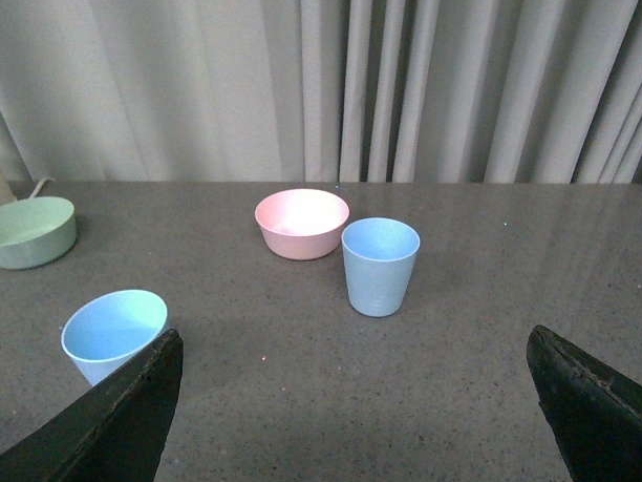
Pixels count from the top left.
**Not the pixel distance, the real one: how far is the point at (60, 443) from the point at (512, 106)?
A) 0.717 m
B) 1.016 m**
A) 0.717 m

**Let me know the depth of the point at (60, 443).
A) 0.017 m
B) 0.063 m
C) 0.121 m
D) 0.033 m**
B) 0.063 m

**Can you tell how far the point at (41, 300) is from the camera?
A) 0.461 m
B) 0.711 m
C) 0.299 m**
A) 0.461 m

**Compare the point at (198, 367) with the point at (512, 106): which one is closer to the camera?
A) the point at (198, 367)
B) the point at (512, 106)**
A) the point at (198, 367)

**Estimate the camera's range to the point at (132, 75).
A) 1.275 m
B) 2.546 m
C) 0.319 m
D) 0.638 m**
D) 0.638 m

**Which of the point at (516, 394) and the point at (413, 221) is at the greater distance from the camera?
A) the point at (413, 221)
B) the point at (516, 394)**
A) the point at (413, 221)

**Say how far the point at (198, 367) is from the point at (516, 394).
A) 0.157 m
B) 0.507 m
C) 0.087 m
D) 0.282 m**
D) 0.282 m

